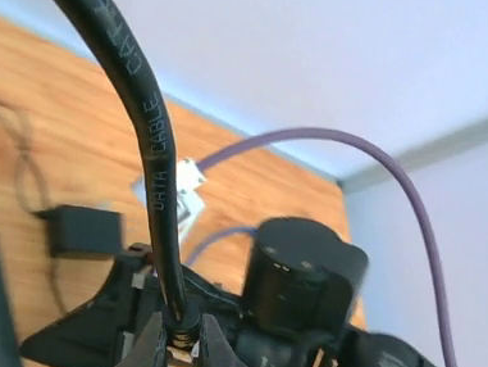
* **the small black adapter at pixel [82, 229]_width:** 0.048 m.
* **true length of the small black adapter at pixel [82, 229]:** 0.076 m.
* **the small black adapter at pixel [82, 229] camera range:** 0.468 m.
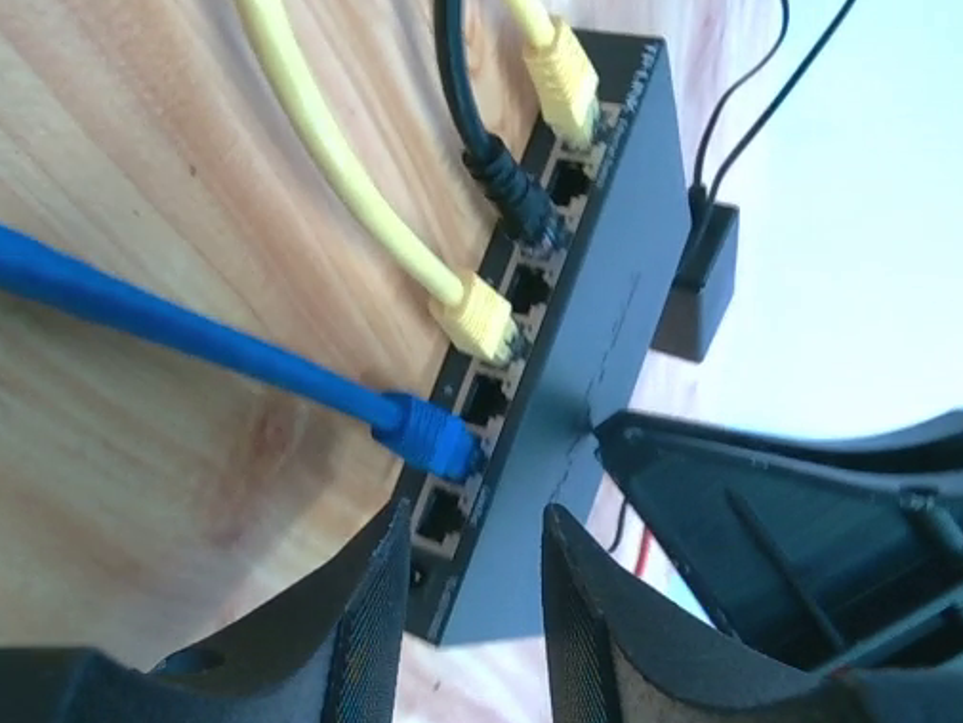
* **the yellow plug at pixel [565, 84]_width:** 0.014 m.
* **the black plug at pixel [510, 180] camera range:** 0.159 m.
